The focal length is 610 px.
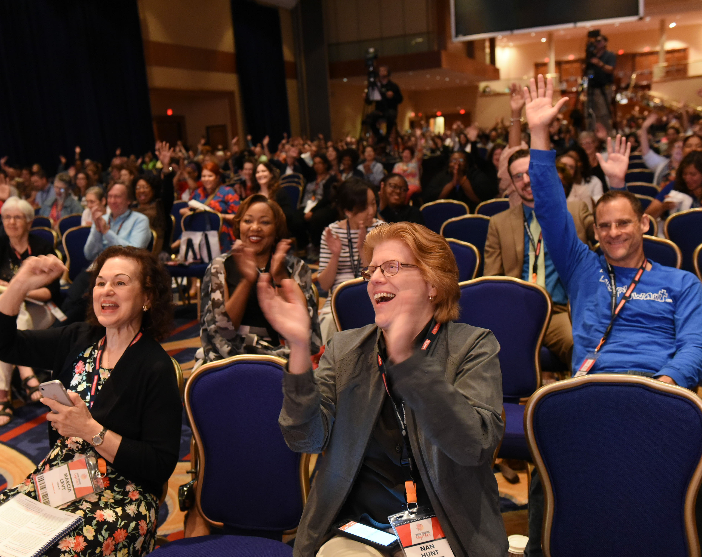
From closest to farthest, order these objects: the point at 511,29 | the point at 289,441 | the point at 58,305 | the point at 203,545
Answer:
the point at 289,441
the point at 203,545
the point at 58,305
the point at 511,29

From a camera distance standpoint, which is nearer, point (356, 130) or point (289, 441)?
point (289, 441)

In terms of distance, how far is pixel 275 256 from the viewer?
2.00 metres

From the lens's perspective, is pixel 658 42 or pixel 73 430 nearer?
pixel 73 430

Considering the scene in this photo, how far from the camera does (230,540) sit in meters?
1.76

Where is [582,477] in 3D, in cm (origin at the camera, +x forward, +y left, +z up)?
(154, -58, -50)

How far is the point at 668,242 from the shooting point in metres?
3.09

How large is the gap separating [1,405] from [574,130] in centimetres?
961

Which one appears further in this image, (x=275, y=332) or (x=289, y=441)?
(x=275, y=332)

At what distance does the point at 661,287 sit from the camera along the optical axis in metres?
2.29

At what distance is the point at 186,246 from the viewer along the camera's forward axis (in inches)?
212

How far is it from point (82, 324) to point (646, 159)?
6.25 metres

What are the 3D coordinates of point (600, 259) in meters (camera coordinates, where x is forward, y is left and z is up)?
(2.50, -1.02, 0.08)

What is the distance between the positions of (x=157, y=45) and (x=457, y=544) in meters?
15.1

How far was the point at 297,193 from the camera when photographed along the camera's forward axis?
8422mm

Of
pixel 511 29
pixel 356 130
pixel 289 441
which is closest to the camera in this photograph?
pixel 289 441

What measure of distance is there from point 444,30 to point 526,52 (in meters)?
9.29

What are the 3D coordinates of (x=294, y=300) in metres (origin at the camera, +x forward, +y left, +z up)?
(1.37, 0.13, -0.05)

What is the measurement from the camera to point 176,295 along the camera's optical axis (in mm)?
6758

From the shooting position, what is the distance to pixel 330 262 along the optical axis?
3295 mm

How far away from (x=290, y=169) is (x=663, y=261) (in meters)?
7.61

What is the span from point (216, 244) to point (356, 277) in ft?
7.55

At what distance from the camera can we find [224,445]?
191 cm
